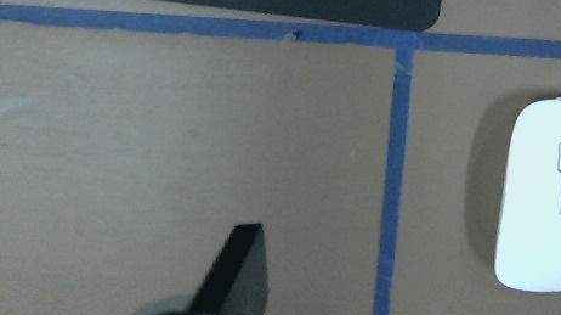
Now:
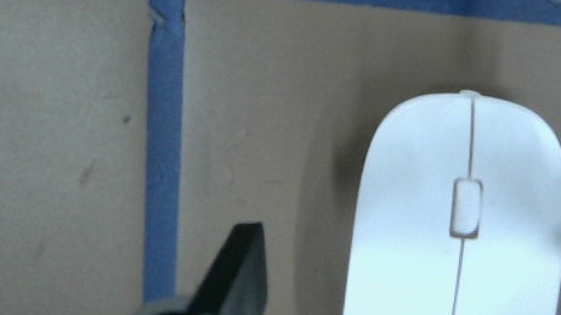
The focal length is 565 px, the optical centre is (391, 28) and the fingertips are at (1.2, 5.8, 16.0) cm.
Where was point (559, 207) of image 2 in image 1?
out of view
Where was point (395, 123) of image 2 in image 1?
[525, 115]
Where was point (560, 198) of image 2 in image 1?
out of view
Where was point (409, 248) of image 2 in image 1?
[536, 177]
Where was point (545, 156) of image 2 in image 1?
out of view
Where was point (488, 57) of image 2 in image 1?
out of view
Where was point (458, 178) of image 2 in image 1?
[560, 142]
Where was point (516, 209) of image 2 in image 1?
out of view
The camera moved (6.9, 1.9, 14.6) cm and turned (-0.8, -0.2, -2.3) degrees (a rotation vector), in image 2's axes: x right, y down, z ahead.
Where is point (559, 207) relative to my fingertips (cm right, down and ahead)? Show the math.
Match in image 1: out of view, so can't triangulate
Estimated depth ≈ 15.0 cm
Right of the camera = (x - centre x) · depth / focal length = (559 - 391) · 15.0 / 565 = 4.5 cm
Down from the camera = (y - centre y) · depth / focal length = (207 - 28) · 15.0 / 565 = 4.8 cm
Offset = (right, down, depth) - fingertips = (4.5, 4.8, 15.0) - (1.2, 5.8, 16.0) = (3.3, -1.0, -1.0) cm
Is that point where the fingertips would close? maybe
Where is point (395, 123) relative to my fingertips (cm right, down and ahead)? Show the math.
Match in image 1: (525, 115)
Lens distortion: small
Without the rotation = (525, 115) rotated by (0.8, 0.2, 2.3) degrees = (523, 112)
Shift in x = 523 - 395 = 128 px
Pixels from centre = 523 - 391 = 132 px
Depth = (focal length · move right - pixels from centre · move ahead) / shift = (565 · 6.9 - 132 · 14.6) / 128 = (3898.5 - 1927.2) / 128 = 1971.3 / 128 = 15.4 cm
Right of the camera = (x - centre x) · depth / focal length = (395 - 391) · 15.4 / 565 = 0.1 cm
Down from the camera = (y - centre y) · depth / focal length = (123 - 28) · 15.4 / 565 = 2.6 cm
Offset = (right, down, depth) - fingertips = (0.1, 2.6, 15.4) - (1.2, 5.8, 16.0) = (-1.1, -3.2, -0.6) cm
Is that point where the fingertips would close? no
